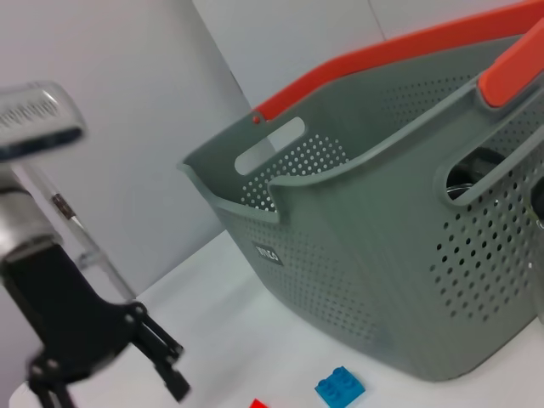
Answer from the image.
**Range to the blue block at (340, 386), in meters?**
0.420 m

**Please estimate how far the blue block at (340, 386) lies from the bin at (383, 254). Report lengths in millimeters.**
144 mm

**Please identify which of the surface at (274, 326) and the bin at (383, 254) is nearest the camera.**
the bin at (383, 254)

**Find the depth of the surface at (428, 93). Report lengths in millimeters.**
542 mm

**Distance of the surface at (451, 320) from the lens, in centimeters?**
36.4 cm

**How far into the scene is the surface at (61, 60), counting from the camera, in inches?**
30.3 in

